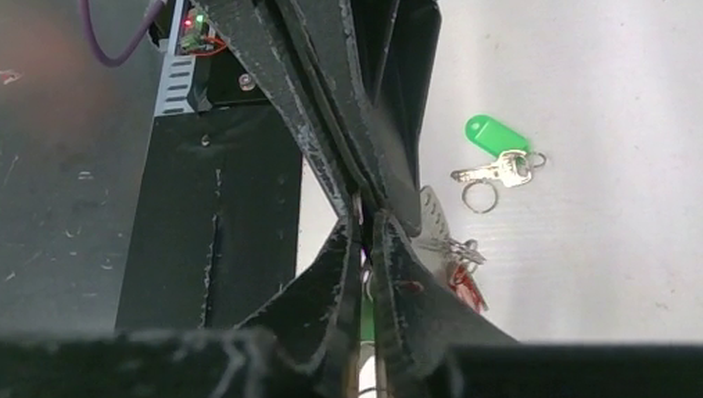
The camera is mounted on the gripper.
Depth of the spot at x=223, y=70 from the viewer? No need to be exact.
Roughly 0.48 meters

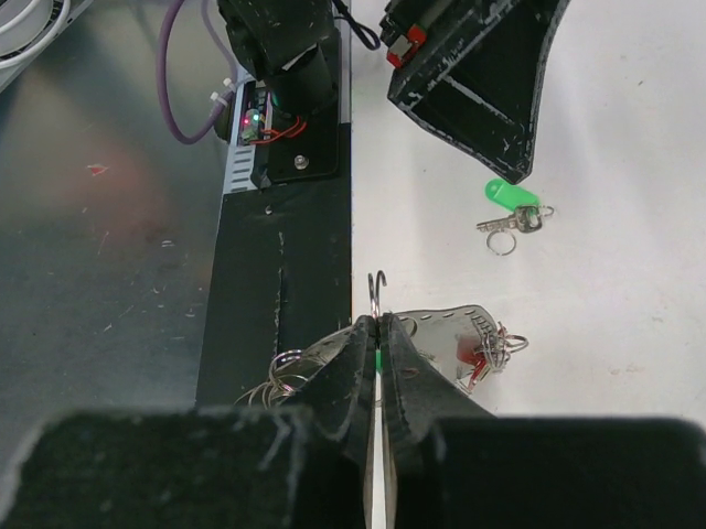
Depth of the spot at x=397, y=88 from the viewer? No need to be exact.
Roughly 0.20 meters

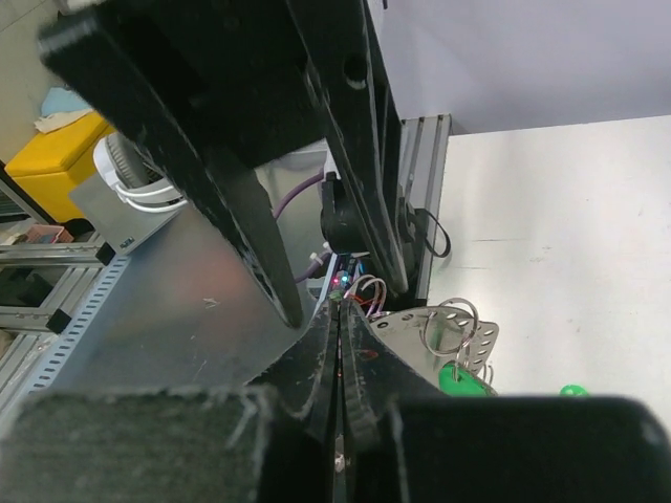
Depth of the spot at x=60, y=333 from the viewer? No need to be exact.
Roughly 0.63 meters

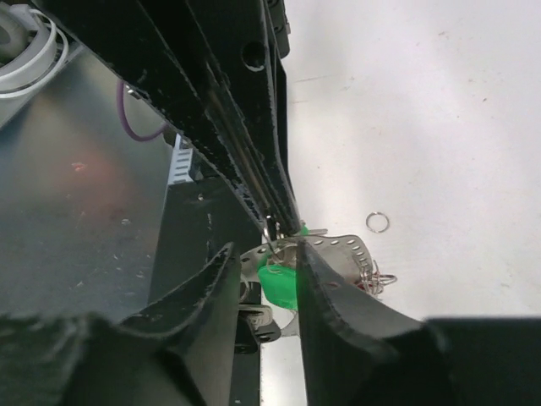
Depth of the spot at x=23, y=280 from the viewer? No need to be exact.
Roughly 0.45 meters

